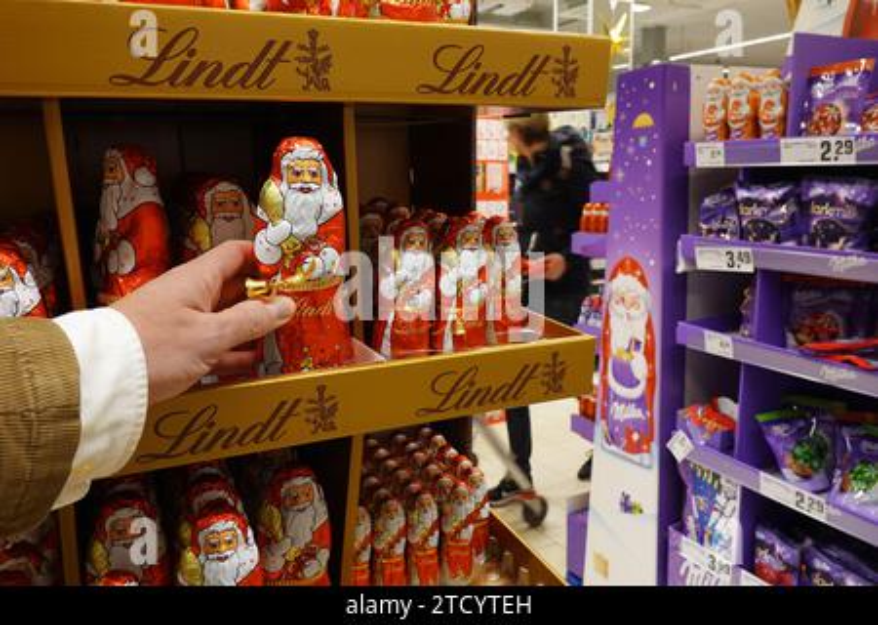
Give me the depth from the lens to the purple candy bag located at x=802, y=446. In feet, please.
About 4.9 ft.
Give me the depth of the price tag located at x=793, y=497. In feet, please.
About 4.9 ft.
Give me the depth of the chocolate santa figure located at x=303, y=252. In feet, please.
About 3.1 ft.
